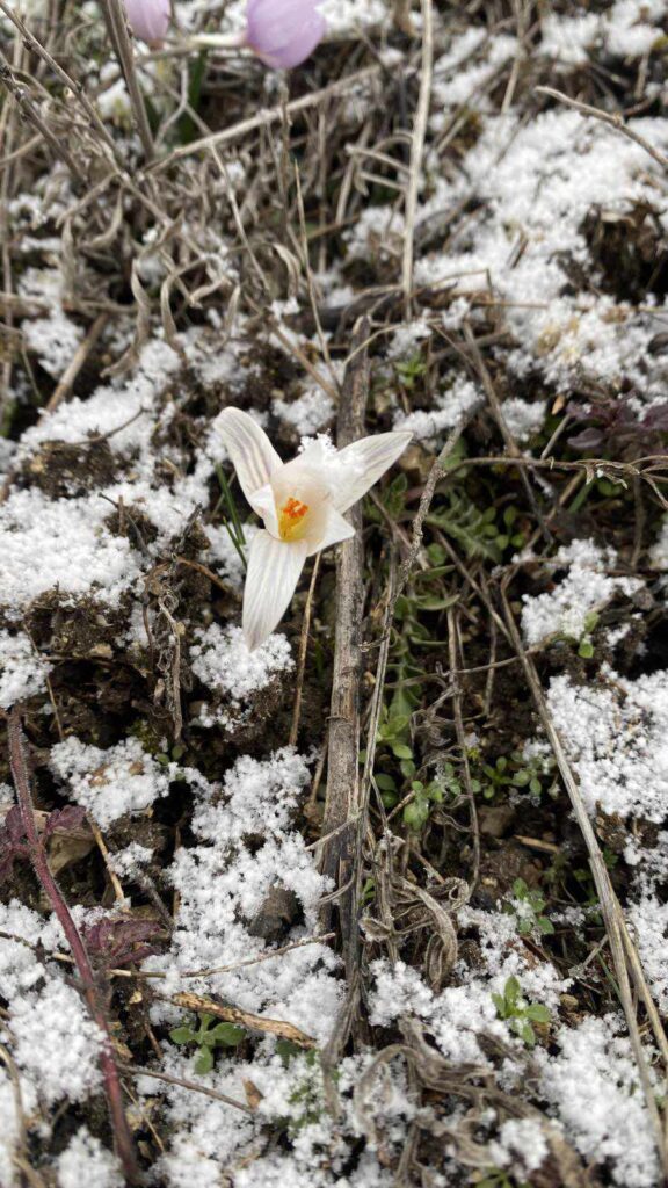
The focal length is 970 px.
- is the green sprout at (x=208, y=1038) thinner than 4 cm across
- Yes
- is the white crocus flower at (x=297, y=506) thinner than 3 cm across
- No
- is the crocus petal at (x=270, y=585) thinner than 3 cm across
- Yes
